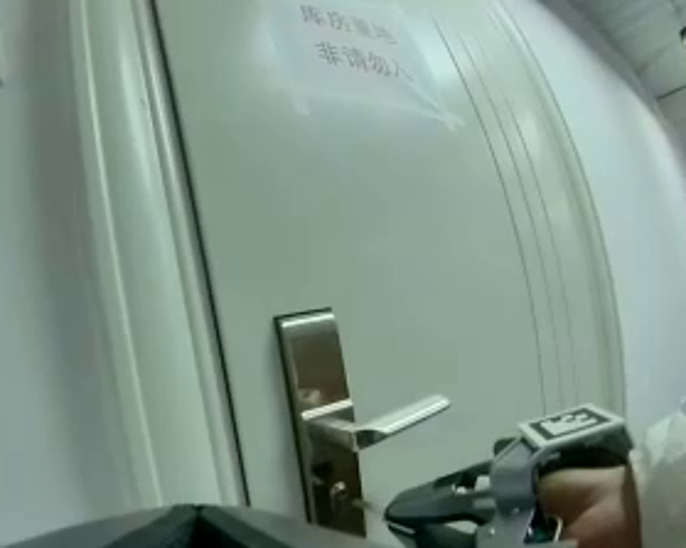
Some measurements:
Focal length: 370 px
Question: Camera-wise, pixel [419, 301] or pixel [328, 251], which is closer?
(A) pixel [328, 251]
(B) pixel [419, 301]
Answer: (A)

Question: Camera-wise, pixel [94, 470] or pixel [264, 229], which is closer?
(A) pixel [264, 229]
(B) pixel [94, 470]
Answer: (B)

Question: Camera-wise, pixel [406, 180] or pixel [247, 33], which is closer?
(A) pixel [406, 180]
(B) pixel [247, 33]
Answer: (B)

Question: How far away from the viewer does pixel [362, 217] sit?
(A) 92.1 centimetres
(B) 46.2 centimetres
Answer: (B)

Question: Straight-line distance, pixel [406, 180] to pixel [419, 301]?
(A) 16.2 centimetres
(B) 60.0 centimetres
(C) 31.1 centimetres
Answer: (A)

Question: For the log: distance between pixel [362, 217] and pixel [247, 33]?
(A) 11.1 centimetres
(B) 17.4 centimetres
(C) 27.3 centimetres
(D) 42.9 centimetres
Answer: (C)

